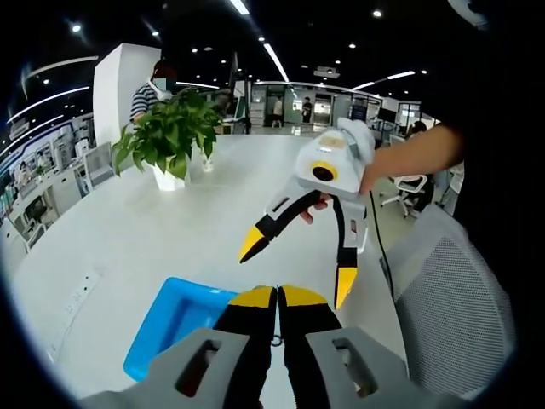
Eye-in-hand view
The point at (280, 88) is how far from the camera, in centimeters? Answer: approximately 515.7 cm
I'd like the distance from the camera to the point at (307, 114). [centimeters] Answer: approximately 549.2 cm
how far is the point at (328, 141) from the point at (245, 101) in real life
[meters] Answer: approximately 1.785 m
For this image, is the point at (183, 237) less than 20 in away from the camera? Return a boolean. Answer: true
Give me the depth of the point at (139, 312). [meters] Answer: approximately 0.188 m
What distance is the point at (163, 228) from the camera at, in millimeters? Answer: approximately 382 mm
